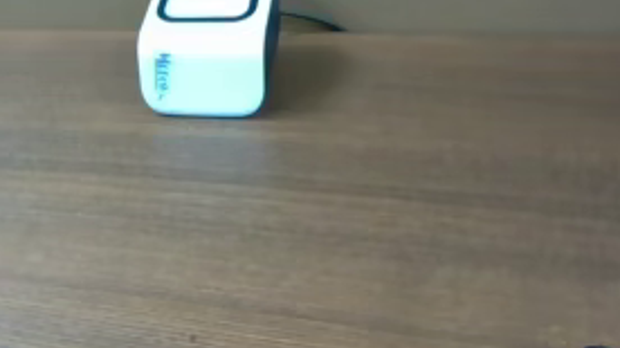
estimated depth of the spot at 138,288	37.1cm
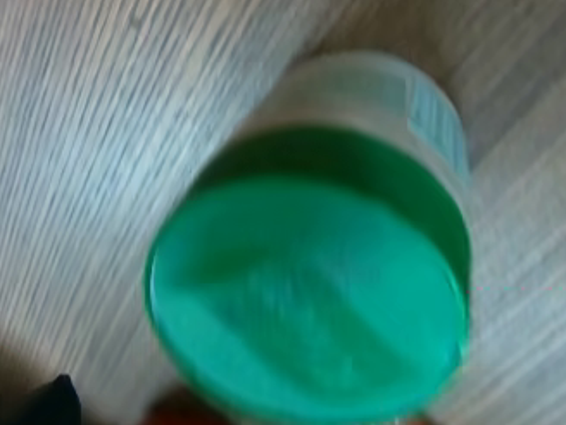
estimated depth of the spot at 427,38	16.0cm
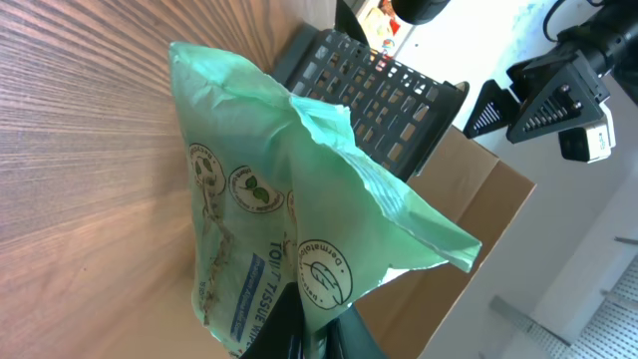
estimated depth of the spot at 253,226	9.6cm
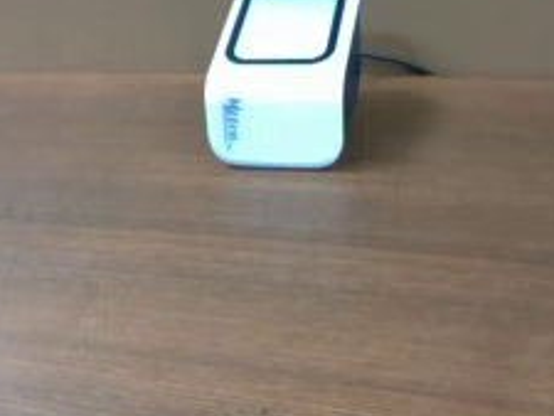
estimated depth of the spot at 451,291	39.8cm
